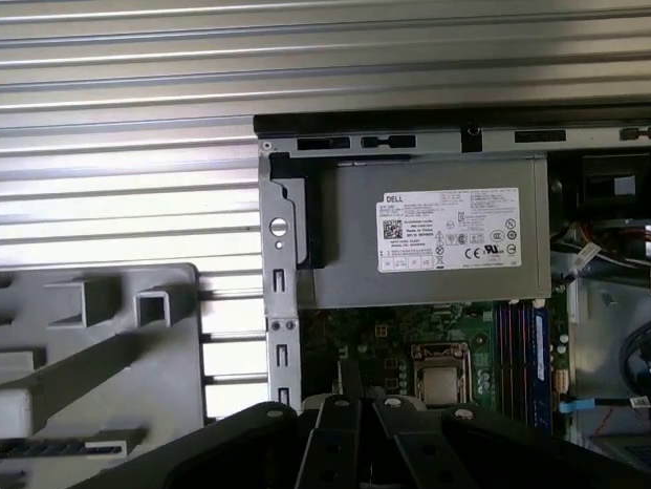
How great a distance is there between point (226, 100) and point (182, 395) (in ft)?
0.888

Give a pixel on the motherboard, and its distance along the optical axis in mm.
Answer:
(356,337), 366 mm

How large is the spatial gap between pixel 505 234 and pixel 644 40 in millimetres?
295

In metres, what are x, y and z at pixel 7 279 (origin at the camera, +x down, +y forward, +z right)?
(0.032, 0.373, -0.290)

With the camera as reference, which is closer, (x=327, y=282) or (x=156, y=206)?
(x=327, y=282)

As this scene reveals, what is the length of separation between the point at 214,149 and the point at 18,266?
0.695ft

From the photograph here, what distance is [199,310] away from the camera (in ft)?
1.240

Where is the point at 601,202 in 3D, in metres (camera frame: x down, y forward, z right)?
(-0.024, 0.229, 0.154)

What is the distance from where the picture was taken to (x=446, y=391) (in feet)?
1.194

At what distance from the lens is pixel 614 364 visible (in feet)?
1.261

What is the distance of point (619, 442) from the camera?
375mm

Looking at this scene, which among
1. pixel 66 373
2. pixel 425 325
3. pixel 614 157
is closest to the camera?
pixel 614 157

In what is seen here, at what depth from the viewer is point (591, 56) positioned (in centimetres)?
36.9

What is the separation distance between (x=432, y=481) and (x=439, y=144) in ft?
0.566

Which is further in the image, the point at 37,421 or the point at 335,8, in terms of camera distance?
the point at 335,8

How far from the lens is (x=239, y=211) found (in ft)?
1.235

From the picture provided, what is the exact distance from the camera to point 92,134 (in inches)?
14.78

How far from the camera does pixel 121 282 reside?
37.3cm
